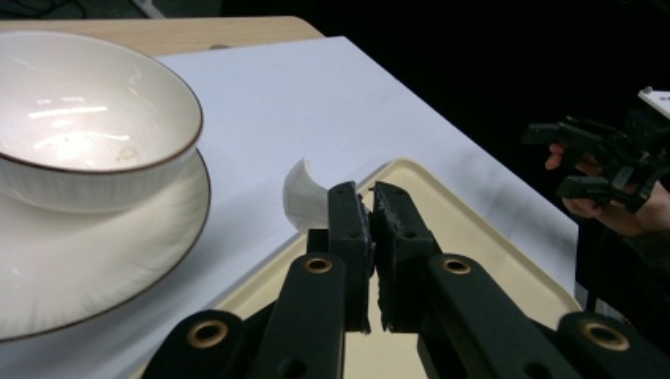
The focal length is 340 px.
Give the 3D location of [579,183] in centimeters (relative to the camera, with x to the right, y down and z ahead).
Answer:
(23.8, -0.6, 33.2)

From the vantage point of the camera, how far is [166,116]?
223mm

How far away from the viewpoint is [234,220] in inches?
10.40

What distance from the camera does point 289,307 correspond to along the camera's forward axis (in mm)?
59

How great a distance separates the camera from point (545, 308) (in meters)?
0.361

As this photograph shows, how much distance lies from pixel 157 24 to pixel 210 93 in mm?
155

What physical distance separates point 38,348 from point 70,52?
16.5cm

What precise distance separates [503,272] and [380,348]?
0.196 m

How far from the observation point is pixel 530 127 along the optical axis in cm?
40.2

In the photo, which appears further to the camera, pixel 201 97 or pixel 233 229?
pixel 201 97

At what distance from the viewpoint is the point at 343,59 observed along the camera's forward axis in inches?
22.03

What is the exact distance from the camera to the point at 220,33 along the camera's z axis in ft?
1.548

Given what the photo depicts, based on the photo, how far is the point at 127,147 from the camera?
22.7 cm

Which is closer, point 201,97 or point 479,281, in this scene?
point 479,281

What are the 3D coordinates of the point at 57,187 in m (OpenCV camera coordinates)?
(-0.123, -0.001, 0.151)

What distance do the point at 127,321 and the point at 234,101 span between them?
0.787 feet

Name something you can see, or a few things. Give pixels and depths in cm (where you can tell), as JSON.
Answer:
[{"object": "white bowl", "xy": [87, 119], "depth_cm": 21.9}, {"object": "white ceramic spoon", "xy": [305, 195]}, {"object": "matching plate", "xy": [101, 267], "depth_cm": 19.0}, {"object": "beige tray", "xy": [465, 220], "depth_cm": 40.1}]

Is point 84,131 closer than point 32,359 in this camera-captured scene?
No
